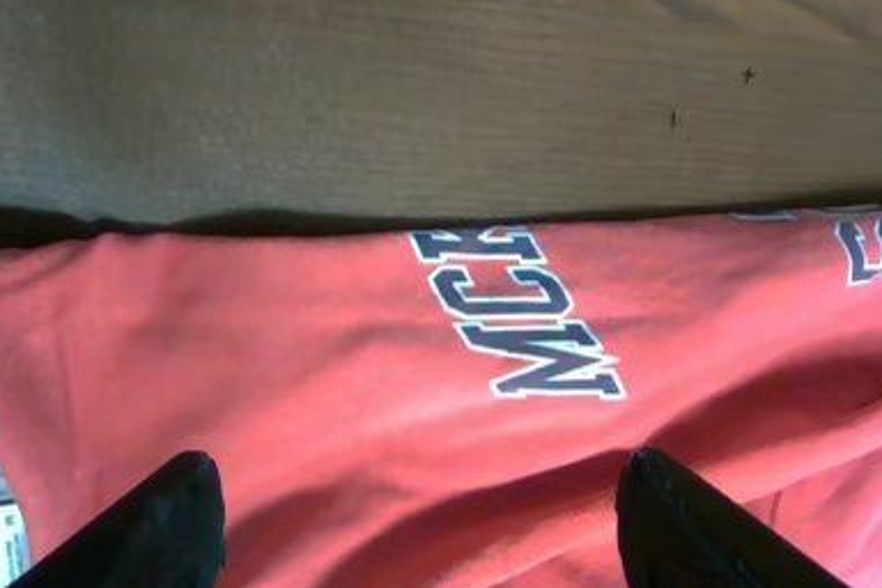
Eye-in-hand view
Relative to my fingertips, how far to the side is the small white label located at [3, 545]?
11.8 centimetres to the left

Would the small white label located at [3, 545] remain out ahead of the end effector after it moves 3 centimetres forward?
yes

